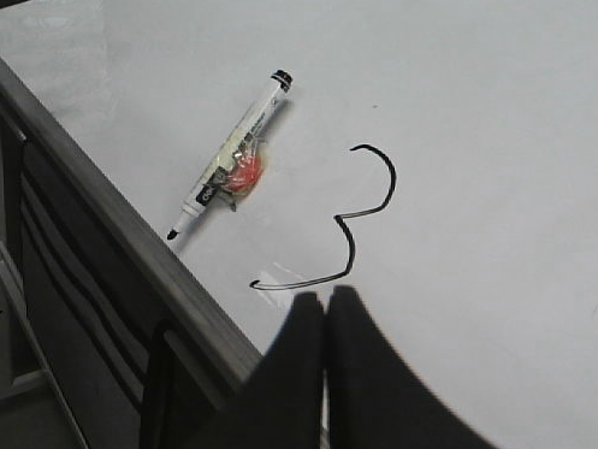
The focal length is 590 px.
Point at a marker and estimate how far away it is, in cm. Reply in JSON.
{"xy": [260, 112], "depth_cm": 40.8}
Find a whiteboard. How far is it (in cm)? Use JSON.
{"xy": [509, 43], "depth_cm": 37.0}
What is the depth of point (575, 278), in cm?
28.6
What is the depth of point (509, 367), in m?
0.28
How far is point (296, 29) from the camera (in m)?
0.47
